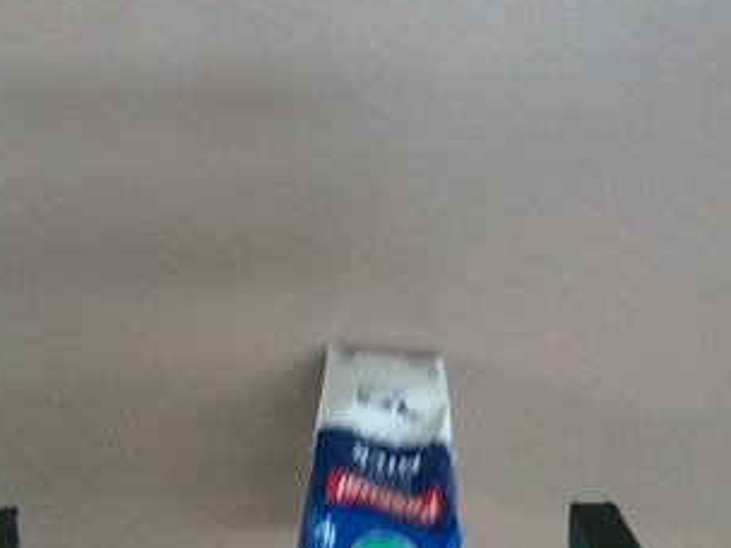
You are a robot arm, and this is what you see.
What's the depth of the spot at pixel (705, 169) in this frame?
22.6 inches
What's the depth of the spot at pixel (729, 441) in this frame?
24.6 inches
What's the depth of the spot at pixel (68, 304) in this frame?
23.3 inches
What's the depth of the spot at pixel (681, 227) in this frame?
23.0 inches
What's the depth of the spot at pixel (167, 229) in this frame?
22.9 inches
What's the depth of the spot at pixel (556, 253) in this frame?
23.2 inches
